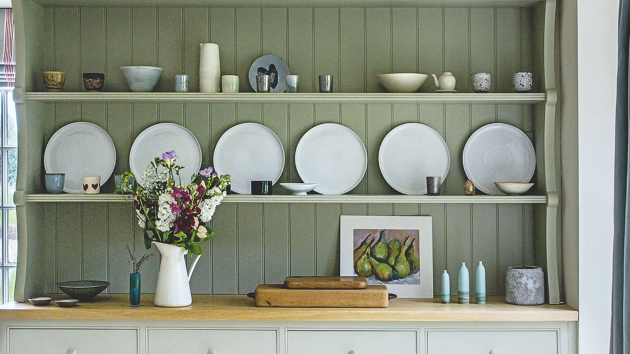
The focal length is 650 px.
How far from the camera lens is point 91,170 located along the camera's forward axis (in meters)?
2.94

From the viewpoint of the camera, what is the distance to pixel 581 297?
8.33 ft

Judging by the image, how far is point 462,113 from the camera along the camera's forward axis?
117 inches

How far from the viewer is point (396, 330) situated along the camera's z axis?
2.54m

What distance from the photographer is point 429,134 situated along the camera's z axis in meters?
2.95

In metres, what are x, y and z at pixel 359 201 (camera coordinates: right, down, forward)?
(0.18, 0.10, 2.70)

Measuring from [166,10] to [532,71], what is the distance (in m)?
1.69

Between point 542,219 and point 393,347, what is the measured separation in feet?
2.92

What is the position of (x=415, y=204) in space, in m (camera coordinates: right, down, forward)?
(0.46, 0.13, 2.96)

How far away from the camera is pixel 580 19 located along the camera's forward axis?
255cm

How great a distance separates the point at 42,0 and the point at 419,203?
187 cm

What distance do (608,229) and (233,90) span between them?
5.34 ft

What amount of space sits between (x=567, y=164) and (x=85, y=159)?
210cm

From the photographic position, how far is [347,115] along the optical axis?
9.72 feet

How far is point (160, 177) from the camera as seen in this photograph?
8.68ft

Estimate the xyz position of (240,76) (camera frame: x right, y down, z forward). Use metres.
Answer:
(-0.34, -0.46, 2.96)

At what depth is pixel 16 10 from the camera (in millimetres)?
2733

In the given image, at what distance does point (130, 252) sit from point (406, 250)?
4.00ft
